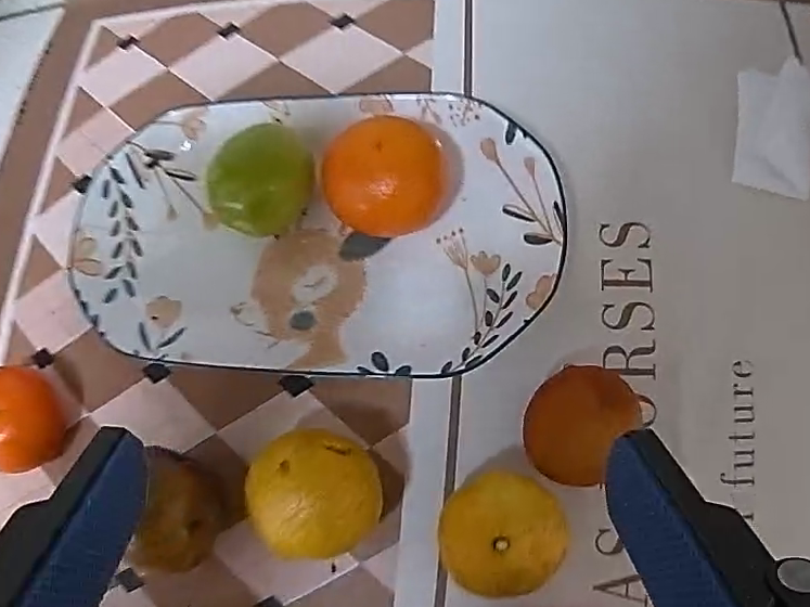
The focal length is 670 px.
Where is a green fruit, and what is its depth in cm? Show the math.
Pixel: (260, 179)
Edges: (234, 231), (287, 125)
Size in the image = sqrt((287 - 234)^2 + (231 - 125)^2) = 119 px
Real size ≈ 6.1 cm
Depth = focal length * real size / size in the image = 670 * 6.1 / 119 = 34.3 cm
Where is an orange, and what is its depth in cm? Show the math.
Pixel: (384, 176)
Edges: (318, 176), (455, 176)
Size in the image = 455 - 318 = 137 px
Real size ≈ 6.9 cm
Depth = focal length * real size / size in the image = 670 * 6.9 / 137 = 33.7 cm
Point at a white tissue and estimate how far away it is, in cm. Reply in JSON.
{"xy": [774, 126], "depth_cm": 33.1}
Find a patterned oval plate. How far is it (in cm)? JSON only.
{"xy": [487, 301], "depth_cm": 33.2}
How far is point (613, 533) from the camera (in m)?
0.290
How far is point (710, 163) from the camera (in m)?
0.350
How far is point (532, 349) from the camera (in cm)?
33.1
